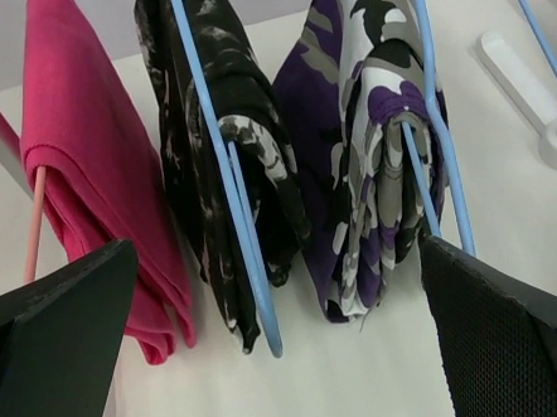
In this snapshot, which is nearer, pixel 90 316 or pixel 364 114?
pixel 90 316

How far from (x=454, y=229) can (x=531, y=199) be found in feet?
0.289

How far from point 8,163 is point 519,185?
0.487 m

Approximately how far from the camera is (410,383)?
429mm

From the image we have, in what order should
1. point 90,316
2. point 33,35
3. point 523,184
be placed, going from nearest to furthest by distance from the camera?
1. point 90,316
2. point 33,35
3. point 523,184

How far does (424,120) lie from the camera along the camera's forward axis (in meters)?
0.262

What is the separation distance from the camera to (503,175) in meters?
0.526

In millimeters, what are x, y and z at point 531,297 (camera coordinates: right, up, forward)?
(49, -17, 96)

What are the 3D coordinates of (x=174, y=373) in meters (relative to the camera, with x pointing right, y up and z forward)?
(-0.097, -0.153, 0.461)

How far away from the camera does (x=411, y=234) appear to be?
36.3 centimetres

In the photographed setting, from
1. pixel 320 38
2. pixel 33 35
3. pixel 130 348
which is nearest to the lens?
pixel 33 35

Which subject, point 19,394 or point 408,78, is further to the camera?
point 408,78

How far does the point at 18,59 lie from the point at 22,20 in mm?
67

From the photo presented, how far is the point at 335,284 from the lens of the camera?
16.70 inches

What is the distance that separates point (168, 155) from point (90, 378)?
38.8 cm

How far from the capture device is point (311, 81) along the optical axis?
1.450 feet

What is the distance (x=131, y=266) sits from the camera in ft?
0.488

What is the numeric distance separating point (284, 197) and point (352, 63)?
0.096 meters

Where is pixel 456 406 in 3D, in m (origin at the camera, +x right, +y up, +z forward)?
(0.044, -0.049, 0.123)

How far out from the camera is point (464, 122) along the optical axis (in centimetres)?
57.2

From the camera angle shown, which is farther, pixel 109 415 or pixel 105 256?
pixel 109 415

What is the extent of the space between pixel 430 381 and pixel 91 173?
324mm

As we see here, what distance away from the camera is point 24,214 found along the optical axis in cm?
58.9
